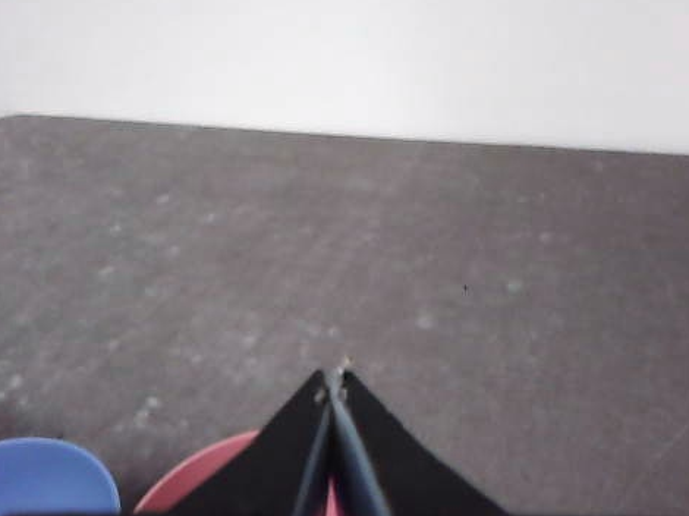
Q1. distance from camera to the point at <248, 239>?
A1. 66.1 centimetres.

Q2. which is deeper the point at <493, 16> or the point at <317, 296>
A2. The point at <493, 16>.

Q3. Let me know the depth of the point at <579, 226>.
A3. 62.9 centimetres.

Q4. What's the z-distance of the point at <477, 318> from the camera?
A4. 53.4 centimetres.

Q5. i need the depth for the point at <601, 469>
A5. 41.2 centimetres.

